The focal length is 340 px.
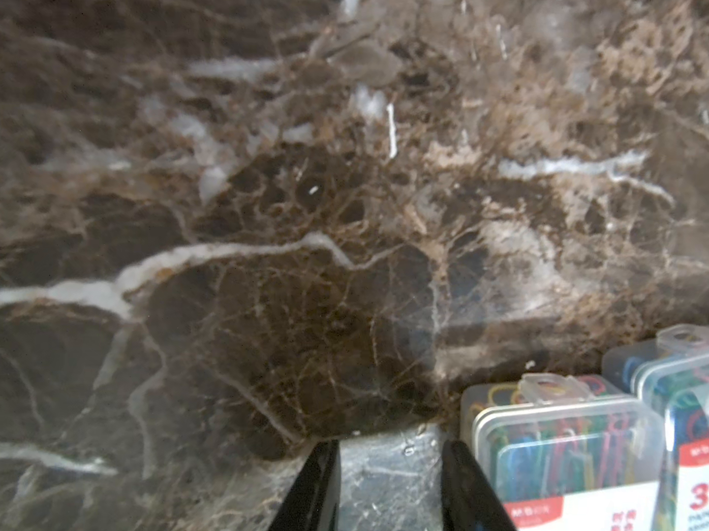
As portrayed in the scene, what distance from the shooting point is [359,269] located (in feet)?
0.316

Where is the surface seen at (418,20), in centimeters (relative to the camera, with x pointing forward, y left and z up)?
(8.5, -1.7, 5.8)

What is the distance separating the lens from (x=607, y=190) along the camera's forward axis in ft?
0.316

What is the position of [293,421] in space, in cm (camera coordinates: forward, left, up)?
(10.3, 1.7, -4.3)

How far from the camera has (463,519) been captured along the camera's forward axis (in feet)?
0.227

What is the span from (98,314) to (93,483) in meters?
0.046

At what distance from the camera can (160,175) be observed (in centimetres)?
8.9

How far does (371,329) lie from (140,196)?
67 millimetres

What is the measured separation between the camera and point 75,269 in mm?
92

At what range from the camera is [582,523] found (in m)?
0.084

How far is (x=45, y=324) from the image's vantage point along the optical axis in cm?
9.4

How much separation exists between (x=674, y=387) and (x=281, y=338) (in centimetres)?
11.1

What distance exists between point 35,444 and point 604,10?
189mm

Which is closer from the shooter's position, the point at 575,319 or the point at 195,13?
the point at 195,13

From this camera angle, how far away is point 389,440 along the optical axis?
0.106 m

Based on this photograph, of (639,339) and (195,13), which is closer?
(195,13)

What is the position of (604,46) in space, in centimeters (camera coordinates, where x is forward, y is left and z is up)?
(8.9, -7.0, 5.8)

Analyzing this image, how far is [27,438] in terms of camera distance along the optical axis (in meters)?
0.099

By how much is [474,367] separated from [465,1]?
0.316 ft

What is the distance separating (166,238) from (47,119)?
0.034 metres
